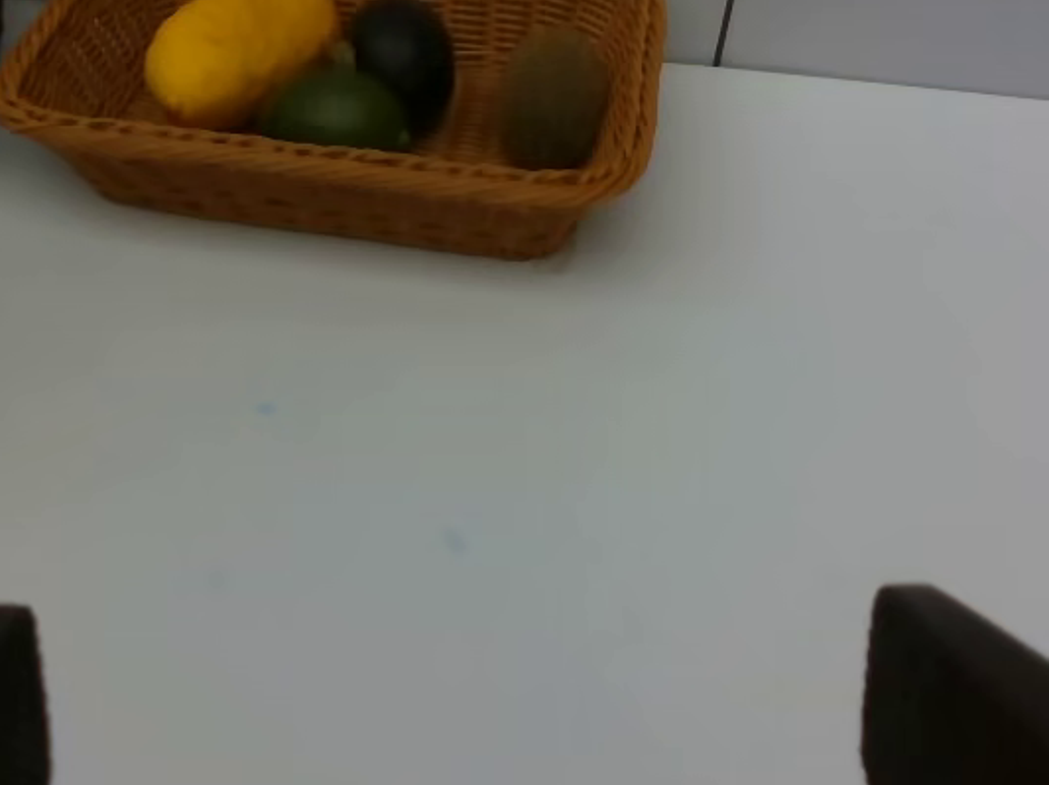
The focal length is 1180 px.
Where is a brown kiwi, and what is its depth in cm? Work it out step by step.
Location: (557, 85)
Edges: (504, 96), (606, 100)
Apparent size = sqrt((606 - 504)^2 + (100 - 96)^2) = 102 px
Physical size: about 4.9 cm
Distance from the camera = focal length * physical size / apparent size = 1180 * 4.9 / 102 = 56.7 cm
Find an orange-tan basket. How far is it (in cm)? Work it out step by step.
Location: (67, 89)
Edges: (15, 51), (655, 119)
Apparent size = sqrt((655 - 15)^2 + (119 - 51)^2) = 644 px
Physical size: about 29.6 cm
Distance from the camera = focal length * physical size / apparent size = 1180 * 29.6 / 644 = 54.2 cm
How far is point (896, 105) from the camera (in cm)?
64.0
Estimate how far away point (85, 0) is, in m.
0.605
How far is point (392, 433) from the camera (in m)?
0.482
